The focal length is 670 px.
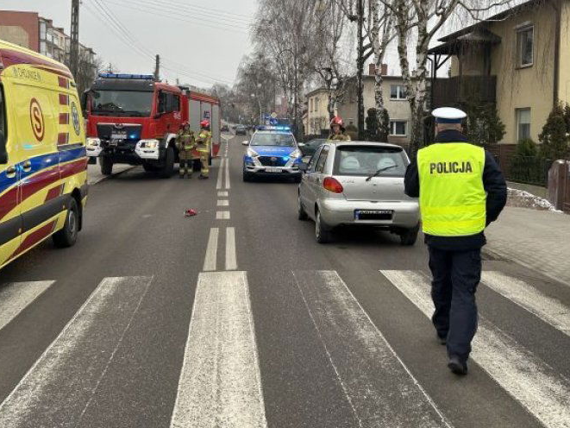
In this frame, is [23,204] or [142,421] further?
[23,204]

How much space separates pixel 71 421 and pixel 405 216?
257 inches

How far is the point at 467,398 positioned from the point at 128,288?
13.7 feet

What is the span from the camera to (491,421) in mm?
3743

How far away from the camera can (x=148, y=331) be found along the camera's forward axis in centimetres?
558

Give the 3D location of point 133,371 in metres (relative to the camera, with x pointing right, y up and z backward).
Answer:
(-1.03, -1.08, -4.64)

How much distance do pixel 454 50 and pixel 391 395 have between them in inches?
1125

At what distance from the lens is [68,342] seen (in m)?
5.34

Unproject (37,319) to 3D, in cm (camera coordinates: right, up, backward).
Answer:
(-217, -93, -603)

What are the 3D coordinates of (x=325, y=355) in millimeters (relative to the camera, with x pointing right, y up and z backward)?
(301, -1043, -4925)

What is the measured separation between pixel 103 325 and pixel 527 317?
3.78m

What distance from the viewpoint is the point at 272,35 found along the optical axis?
56.5 m

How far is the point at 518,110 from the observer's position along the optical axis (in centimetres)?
2641

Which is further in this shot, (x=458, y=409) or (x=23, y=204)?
(x=23, y=204)

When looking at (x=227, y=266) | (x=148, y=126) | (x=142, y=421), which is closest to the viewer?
(x=142, y=421)

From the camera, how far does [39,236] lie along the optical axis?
7.95m

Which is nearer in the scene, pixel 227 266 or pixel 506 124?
pixel 227 266

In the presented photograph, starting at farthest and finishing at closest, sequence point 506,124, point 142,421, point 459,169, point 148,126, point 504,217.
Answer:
point 506,124 > point 148,126 > point 504,217 > point 459,169 > point 142,421

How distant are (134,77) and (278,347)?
56.3 ft

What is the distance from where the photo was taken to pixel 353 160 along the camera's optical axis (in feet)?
32.5

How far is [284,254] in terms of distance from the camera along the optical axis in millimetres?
9132

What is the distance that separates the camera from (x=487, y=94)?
27461 millimetres

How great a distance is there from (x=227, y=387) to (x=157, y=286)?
3167 millimetres
